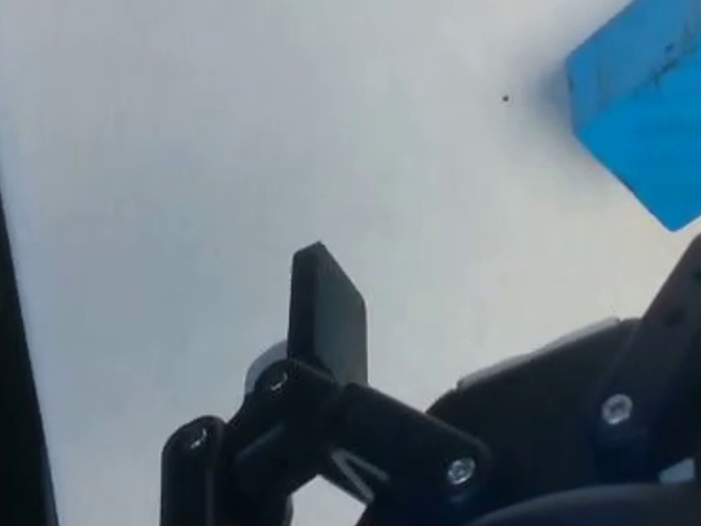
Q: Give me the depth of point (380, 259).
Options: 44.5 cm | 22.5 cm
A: 44.5 cm
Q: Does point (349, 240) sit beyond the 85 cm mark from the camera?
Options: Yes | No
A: No
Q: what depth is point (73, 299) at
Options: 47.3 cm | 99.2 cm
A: 47.3 cm
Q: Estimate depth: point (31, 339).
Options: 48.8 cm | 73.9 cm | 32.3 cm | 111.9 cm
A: 48.8 cm
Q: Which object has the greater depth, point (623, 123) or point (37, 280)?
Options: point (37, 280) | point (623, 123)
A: point (37, 280)
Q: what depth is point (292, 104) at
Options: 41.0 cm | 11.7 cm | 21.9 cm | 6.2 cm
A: 41.0 cm
